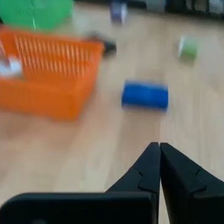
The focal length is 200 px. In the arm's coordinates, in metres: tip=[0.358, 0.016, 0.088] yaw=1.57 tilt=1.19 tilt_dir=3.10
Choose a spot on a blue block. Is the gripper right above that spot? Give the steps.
Blue block: pixel (144, 96)
Where the gripper would land: (140, 218)
Offset right in the picture ≈ 0.003 m
Offset up in the picture ≈ 0.147 m
Picture right, in the arm's axes = (cos(yaw), sin(yaw)) = (cos(1.57), sin(1.57)) = (0.001, 1.000)
Picture up, in the arm's axes = (-sin(yaw), cos(yaw)) = (-1.000, 0.001)
Move = offset right * picture right + offset up * picture up = 0.003 * (0.001, 1.000) + 0.147 * (-1.000, 0.001) = (-0.147, 0.003) m
Goal = tip + move = (0.358, 0.016) + (-0.147, 0.003) = (0.211, 0.019) m
Distance to move = sqrt((-0.147)^2 + 0.003^2) = 0.147 m
Lined up (within 0.02 m)? 0.147 >= 0.02, so no
